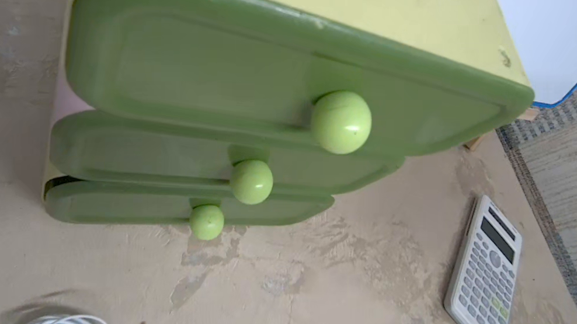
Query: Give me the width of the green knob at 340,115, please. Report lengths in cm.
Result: 2.3 centimeters.
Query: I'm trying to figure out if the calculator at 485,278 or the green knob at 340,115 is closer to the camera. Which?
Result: The green knob.
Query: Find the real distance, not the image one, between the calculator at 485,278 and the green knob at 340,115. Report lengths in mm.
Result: 386 millimeters.
